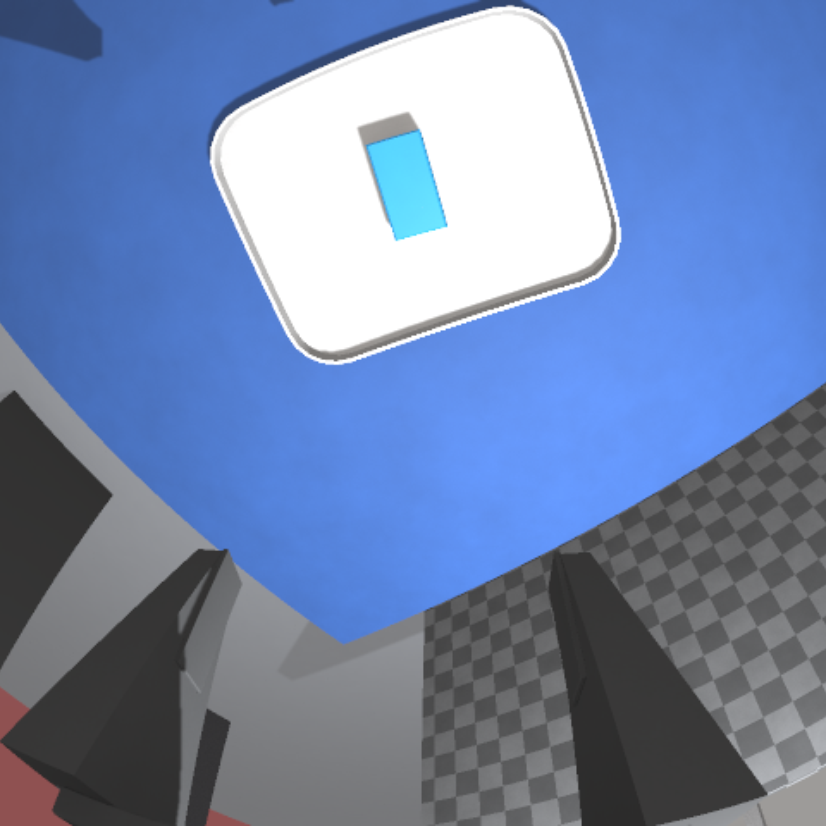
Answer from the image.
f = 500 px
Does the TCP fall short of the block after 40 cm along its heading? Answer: nope
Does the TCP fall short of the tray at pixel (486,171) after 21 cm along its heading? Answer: yep
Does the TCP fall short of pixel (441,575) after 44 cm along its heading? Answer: nope
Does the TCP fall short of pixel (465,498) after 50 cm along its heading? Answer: nope
